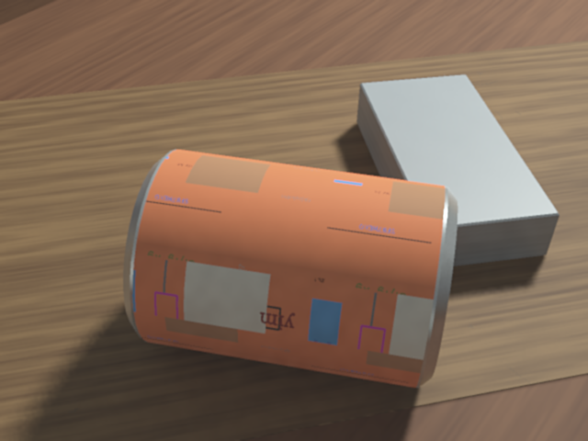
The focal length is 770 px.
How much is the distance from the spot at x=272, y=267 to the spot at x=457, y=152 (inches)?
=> 5.8 inches
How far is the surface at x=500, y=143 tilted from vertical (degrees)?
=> 90°
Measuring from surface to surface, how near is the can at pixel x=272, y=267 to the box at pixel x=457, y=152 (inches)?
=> 0.4 inches
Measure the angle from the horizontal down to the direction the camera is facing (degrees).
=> 42°
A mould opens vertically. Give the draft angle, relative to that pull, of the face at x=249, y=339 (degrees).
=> 2°
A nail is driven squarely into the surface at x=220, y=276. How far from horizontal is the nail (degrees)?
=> 33°
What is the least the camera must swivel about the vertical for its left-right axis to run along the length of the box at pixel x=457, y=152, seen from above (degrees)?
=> 79°
